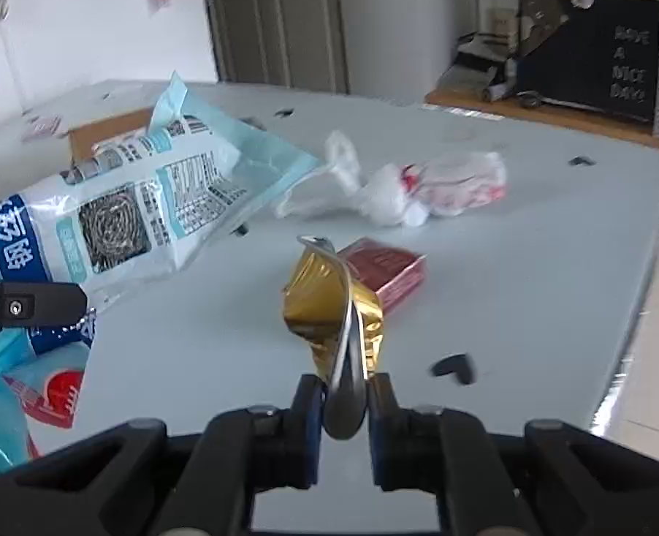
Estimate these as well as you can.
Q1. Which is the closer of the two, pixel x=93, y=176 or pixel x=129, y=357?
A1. pixel x=93, y=176

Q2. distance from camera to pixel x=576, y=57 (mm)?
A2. 1904

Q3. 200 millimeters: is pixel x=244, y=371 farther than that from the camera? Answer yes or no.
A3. yes

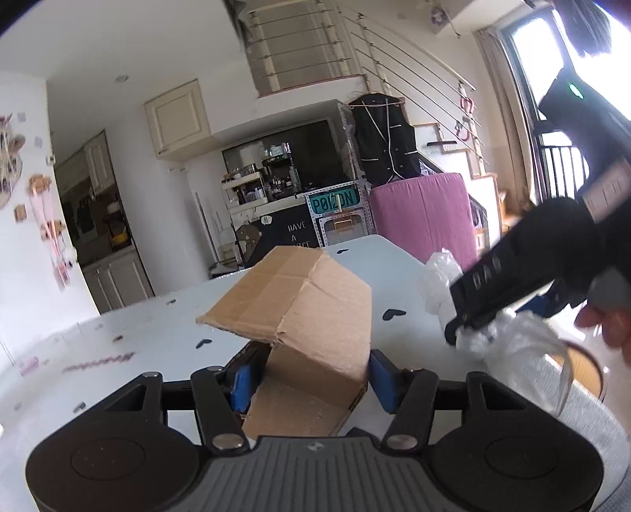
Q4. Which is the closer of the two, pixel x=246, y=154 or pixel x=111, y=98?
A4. pixel x=111, y=98

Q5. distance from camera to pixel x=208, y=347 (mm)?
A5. 367

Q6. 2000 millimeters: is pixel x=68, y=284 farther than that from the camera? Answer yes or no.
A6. no

